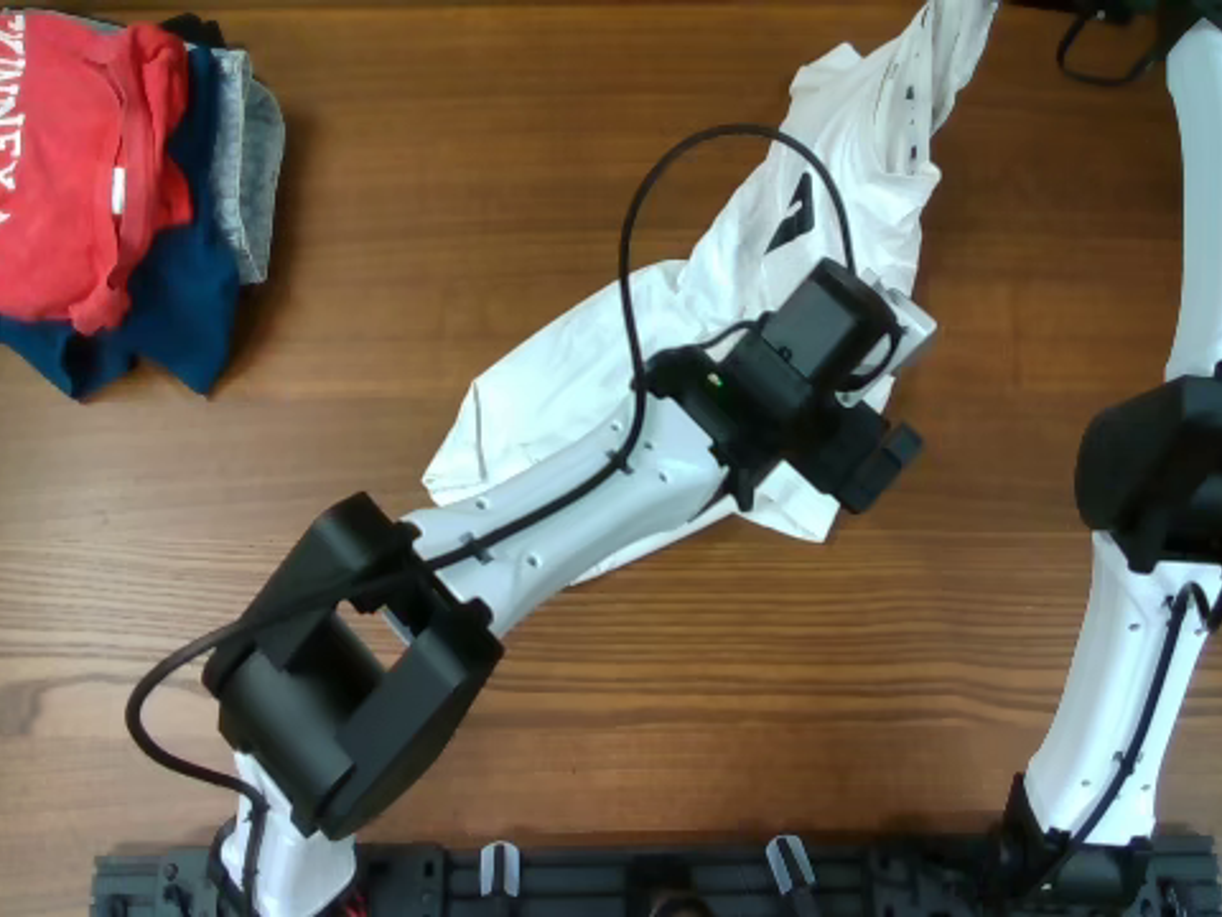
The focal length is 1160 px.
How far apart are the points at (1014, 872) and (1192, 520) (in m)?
0.256
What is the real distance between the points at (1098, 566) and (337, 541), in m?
0.407
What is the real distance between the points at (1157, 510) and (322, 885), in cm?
48.9
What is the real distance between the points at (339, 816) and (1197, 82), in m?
0.517
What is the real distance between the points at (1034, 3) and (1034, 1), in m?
0.001
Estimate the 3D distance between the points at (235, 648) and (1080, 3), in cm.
60.1
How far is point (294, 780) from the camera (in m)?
0.476
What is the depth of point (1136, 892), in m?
0.684
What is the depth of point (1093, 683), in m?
0.639
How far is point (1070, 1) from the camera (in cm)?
70.3
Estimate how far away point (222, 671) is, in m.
0.484
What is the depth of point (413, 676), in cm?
44.7
